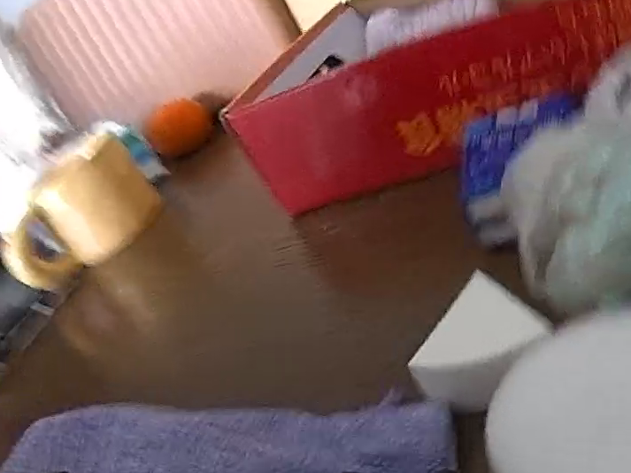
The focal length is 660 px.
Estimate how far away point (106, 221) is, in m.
0.48
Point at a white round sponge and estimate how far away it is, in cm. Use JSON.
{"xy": [620, 422], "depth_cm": 13.3}
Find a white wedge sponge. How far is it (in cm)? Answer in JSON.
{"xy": [479, 342], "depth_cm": 18.9}
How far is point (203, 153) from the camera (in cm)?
59.3
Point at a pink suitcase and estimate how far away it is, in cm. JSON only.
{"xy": [151, 5], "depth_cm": 58.0}
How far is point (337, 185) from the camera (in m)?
0.35
